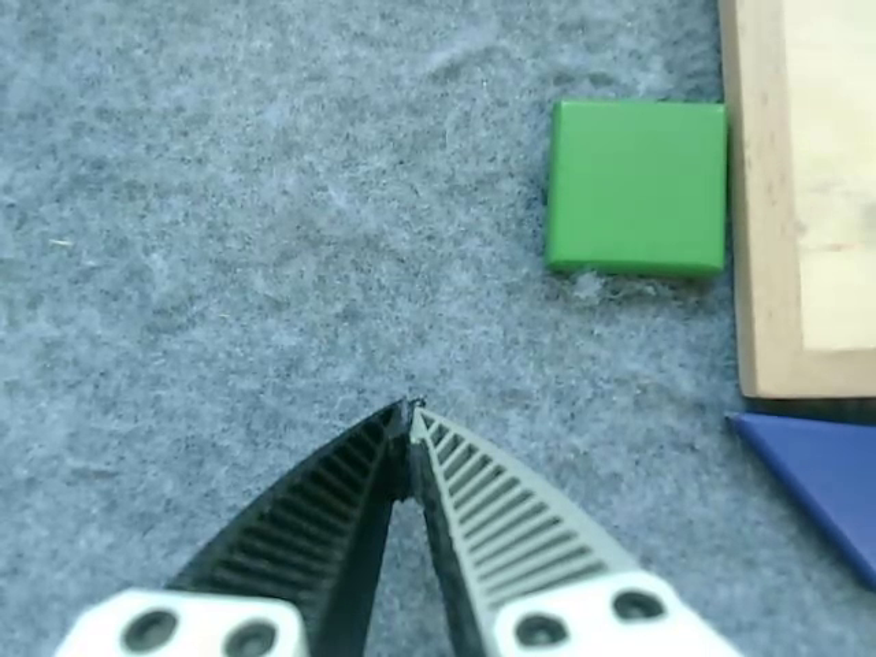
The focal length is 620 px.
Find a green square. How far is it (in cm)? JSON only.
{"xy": [637, 186], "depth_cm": 12.4}
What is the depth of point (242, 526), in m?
0.092
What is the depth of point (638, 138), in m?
0.125
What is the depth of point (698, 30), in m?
0.134
